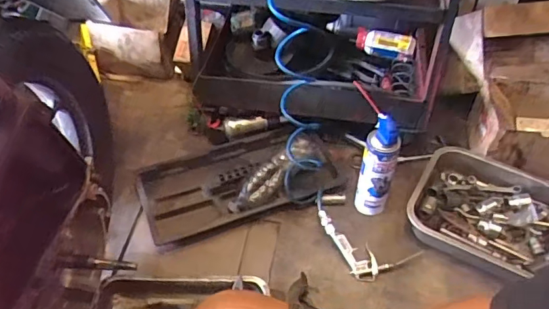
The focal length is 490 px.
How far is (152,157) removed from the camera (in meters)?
1.244

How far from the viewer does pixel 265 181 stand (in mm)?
1073

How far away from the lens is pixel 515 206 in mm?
1078

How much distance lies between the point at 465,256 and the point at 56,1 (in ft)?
2.961

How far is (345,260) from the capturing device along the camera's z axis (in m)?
1.007

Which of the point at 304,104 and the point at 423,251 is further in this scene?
the point at 304,104

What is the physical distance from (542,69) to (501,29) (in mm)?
136

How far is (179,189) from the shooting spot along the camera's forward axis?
1.121 metres

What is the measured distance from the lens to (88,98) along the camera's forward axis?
2.755ft

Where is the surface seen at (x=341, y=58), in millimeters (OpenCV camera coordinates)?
(176, -254, 1288)

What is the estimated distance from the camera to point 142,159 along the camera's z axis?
4.055 ft

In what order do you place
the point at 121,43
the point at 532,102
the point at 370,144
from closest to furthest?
1. the point at 370,144
2. the point at 532,102
3. the point at 121,43

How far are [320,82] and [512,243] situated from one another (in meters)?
0.528

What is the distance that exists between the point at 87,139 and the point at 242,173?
1.145ft

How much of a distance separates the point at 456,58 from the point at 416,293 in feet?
2.087

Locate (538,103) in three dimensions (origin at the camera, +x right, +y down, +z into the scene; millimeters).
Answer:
(652, -126, 1192)

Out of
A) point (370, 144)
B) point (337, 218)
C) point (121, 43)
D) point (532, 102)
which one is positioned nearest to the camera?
point (370, 144)

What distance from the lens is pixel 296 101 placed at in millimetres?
1159

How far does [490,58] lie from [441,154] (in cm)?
31.3

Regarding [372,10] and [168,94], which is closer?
[372,10]

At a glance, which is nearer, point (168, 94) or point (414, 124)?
point (414, 124)

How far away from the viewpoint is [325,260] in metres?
1.006

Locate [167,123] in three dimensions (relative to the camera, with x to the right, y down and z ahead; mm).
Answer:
(-290, -84, 1341)
